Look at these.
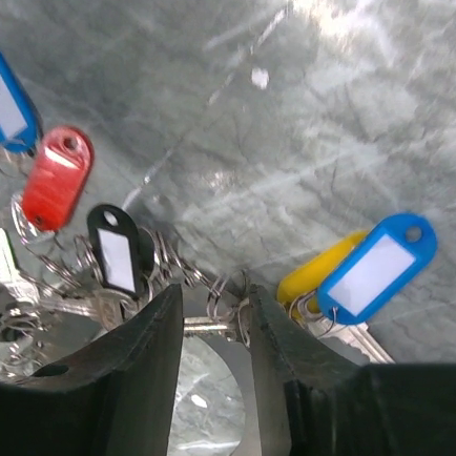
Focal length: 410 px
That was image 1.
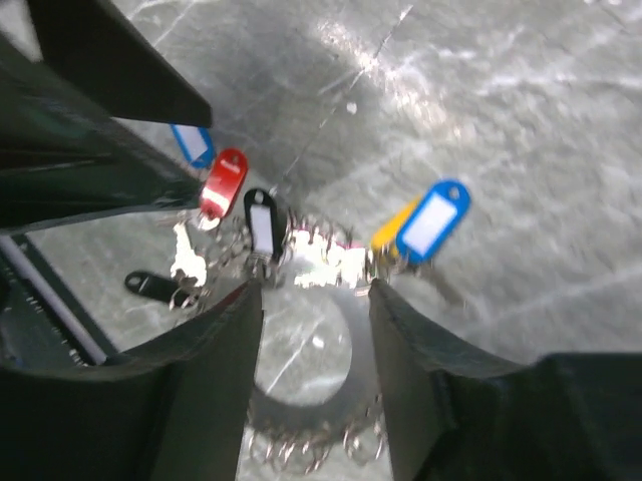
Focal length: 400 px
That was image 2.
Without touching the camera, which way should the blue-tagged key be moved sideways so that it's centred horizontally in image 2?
Left.

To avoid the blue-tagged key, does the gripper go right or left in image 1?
Right.

